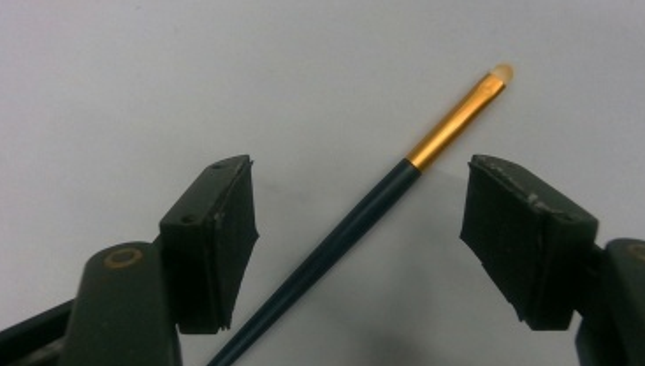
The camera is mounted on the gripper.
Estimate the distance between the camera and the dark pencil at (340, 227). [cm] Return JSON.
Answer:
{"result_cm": 12.1}
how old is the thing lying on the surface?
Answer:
Can't tell its age from a photo.
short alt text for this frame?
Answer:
Small dark-handled brush between open black gripper fingers
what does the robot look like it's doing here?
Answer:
It looks like the open gripper is lining up to pick up a thin brush, though the photo doesn't confirm it.
